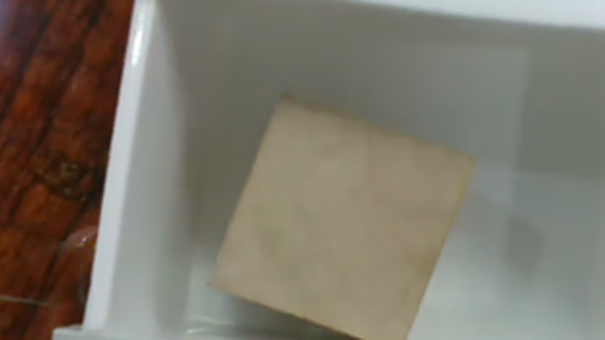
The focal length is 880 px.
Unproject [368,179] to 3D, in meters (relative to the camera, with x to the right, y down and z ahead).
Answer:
(0.018, 0.003, 0.240)

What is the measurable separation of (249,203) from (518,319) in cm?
11.0

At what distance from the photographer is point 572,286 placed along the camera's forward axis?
0.29 metres

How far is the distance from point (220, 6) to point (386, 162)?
2.98 inches

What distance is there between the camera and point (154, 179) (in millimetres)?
243

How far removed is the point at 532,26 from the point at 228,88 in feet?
0.36

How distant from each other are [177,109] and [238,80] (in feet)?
0.12

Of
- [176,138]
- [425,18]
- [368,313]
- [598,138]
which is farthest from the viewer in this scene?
[598,138]

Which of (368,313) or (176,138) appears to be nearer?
(368,313)

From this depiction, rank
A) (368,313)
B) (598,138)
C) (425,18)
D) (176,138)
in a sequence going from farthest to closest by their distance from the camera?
1. (598,138)
2. (176,138)
3. (368,313)
4. (425,18)

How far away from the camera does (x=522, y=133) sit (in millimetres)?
296

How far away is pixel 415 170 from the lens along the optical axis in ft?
0.79

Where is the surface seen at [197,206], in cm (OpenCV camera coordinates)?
(-3.3, 1.2, 28.5)

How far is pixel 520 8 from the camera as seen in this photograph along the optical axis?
20.8cm

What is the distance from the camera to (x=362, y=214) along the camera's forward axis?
0.24 m

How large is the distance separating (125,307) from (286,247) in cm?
4.6

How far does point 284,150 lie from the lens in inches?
9.48

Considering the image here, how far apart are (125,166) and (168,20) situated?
0.134 feet

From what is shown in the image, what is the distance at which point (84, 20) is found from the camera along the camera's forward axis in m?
0.42

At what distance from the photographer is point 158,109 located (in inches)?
9.38

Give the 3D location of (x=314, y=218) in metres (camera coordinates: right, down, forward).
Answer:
(0.003, 0.013, 0.239)

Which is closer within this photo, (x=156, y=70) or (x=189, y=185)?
(x=156, y=70)

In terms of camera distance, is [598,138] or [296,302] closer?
[296,302]
